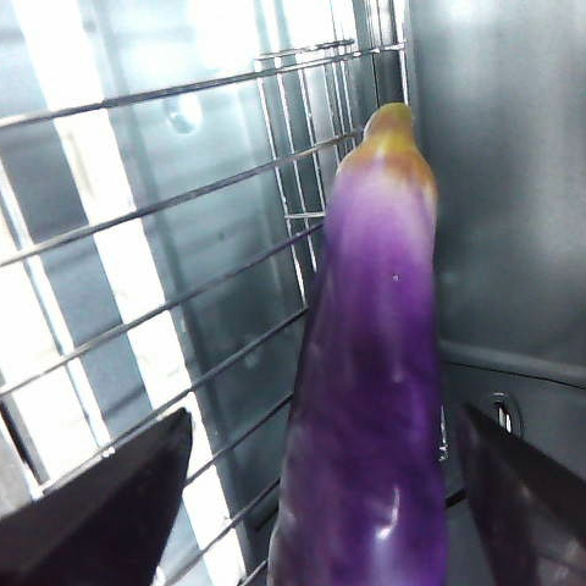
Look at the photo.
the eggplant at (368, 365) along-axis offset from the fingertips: 1.3 cm
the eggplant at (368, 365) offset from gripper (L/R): Right by 1.0 cm
